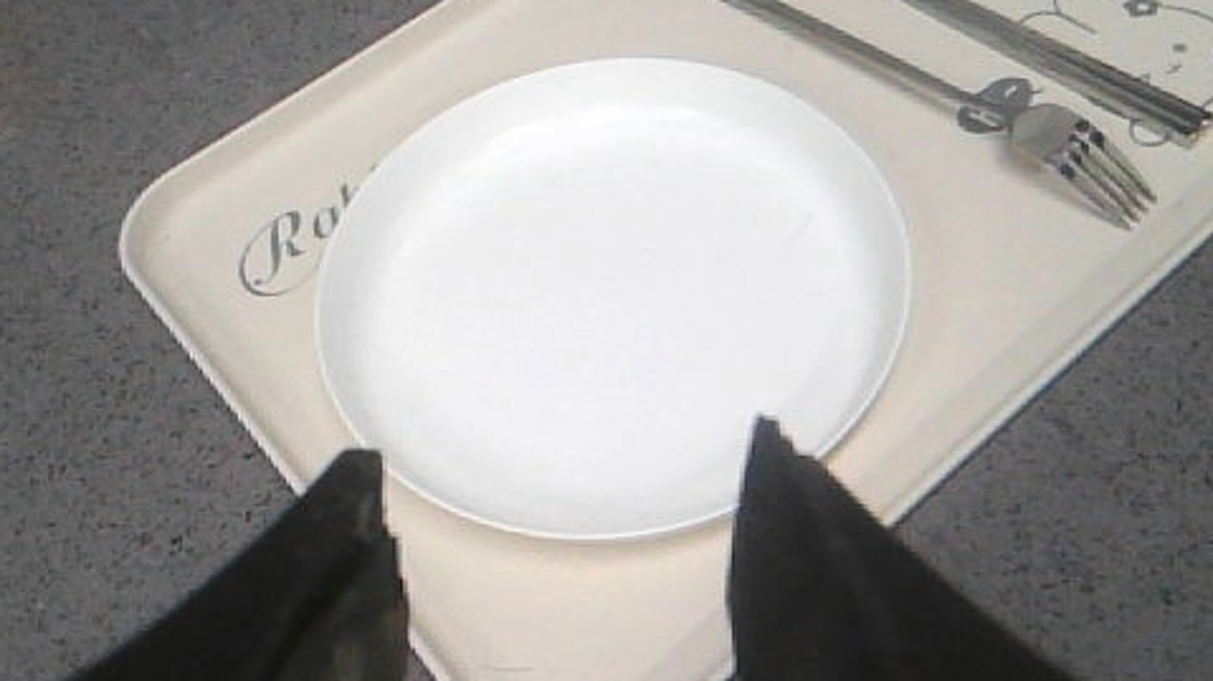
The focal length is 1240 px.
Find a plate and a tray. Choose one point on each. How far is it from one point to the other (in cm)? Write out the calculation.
Plate: pixel (621, 259), depth ~ 40.5 cm
Tray: pixel (571, 649), depth ~ 33.0 cm
Offset across the image ~ 10.4 cm
Depth offset = 40.5 - 33.0 = 7.5 cm
Straight-line distance = sqrt(offset across the image**2 + depth offset**2) = sqrt(10.4**2 + 7.5**2) = 12.8 cm
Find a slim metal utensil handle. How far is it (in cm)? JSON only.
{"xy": [1112, 87], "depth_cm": 42.3}
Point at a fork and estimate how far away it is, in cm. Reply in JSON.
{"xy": [1049, 132], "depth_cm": 40.9}
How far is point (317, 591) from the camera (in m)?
0.092
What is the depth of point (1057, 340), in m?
0.367
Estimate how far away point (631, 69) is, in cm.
44.2
